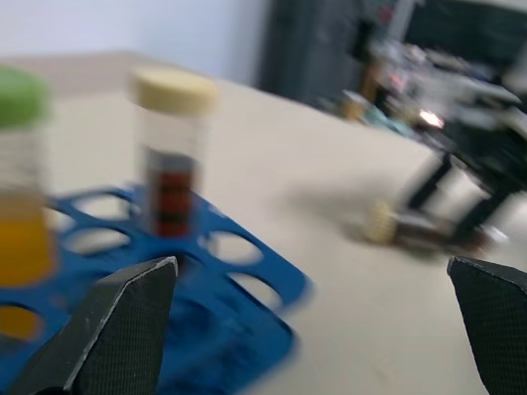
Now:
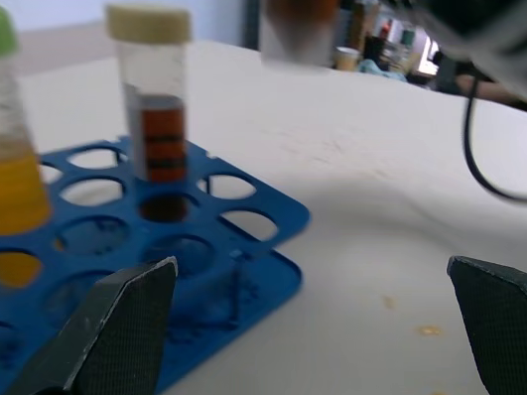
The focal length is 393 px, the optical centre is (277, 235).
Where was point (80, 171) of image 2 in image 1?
[90, 219]
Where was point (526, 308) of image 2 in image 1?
on the gripper
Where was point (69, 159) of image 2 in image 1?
[80, 205]
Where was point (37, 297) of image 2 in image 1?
hidden
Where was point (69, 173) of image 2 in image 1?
[79, 219]
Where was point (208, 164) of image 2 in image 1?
[216, 222]
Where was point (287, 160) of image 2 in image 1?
[292, 214]
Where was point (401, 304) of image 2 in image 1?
[396, 380]
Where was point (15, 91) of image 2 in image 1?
[38, 153]
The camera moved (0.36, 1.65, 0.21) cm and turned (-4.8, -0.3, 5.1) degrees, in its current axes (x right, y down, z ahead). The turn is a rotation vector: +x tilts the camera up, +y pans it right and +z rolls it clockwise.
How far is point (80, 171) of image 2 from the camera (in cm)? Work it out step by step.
In image 1: (90, 219)
Lens distortion: small
With the camera's turn undone = (90, 219) rotated by (4.8, 0.3, -5.1) degrees = (89, 203)
Shift in y = 203 − 171 = 32 px
Pixels from centre = 203 − 235 = -32 px
Depth = (focal length × move down − pixels from centre × move ahead) / shift = (393 × 1.65 − (-32) × 0.21) / 32 = (648.45 − (-6.72)) / 32 = 655.17 / 32 = 20.5 cm
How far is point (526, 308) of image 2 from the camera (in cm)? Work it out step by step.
In image 1: it moves with the camera, so can't triangulate
Estimated depth ≈ 7.1 cm
